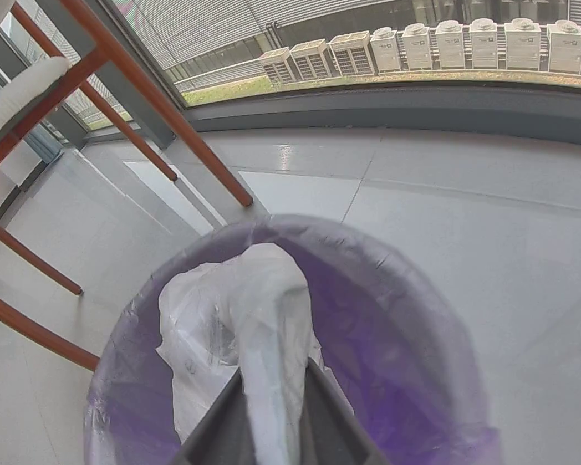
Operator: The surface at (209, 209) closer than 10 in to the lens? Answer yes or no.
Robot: no
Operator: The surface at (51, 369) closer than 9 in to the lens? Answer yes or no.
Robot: no
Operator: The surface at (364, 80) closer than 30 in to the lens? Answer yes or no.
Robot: yes
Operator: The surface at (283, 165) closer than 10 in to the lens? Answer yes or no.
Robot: no
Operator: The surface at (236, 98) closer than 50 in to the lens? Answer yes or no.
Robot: yes
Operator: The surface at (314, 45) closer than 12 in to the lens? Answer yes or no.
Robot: no
